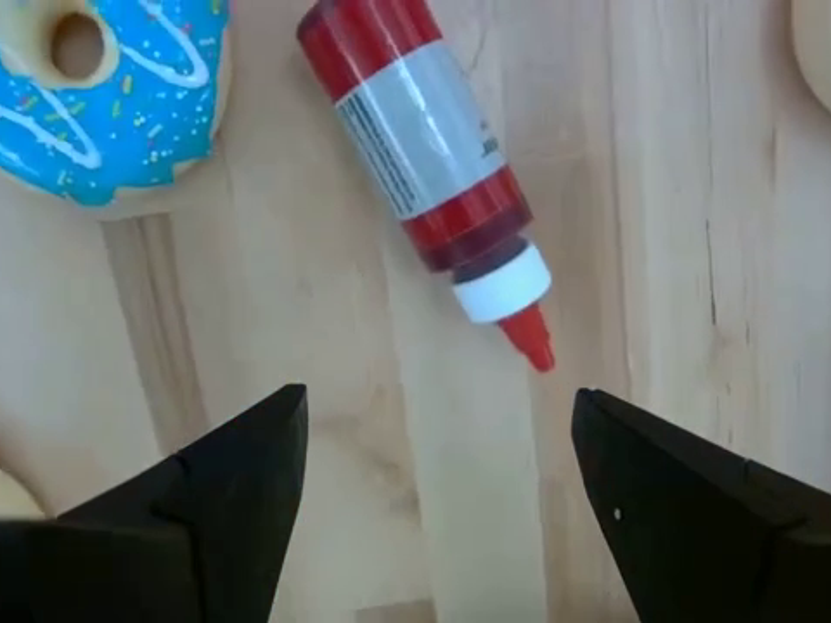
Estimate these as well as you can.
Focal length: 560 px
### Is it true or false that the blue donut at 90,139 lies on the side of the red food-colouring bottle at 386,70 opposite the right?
true

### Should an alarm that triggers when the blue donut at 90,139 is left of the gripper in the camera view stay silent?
no

